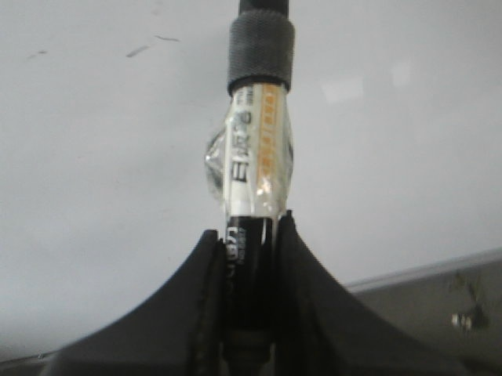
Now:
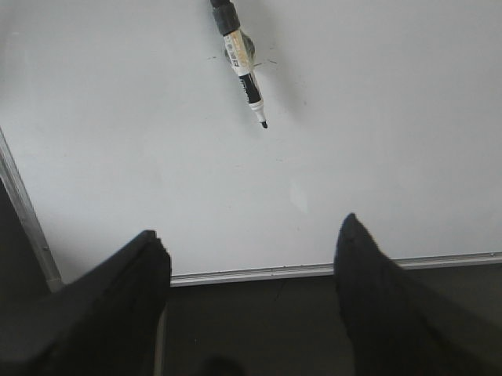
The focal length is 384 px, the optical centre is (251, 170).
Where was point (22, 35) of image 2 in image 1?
out of view
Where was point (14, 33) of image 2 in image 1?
out of view
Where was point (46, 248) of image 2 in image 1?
out of view
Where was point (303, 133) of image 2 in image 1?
hidden
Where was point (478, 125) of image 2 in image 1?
out of view
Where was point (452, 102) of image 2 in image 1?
out of view
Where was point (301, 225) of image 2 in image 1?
hidden
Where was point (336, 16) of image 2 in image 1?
out of view
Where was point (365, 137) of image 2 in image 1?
[366, 136]
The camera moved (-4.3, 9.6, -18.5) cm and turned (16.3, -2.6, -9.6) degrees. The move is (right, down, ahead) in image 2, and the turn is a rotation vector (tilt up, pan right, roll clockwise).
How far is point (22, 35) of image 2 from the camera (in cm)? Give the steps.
Match in image 1: out of view, so can't triangulate
Estimated depth ≈ 36.0 cm
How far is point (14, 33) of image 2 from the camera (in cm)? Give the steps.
Match in image 1: out of view, so can't triangulate
Estimated depth ≈ 35.9 cm
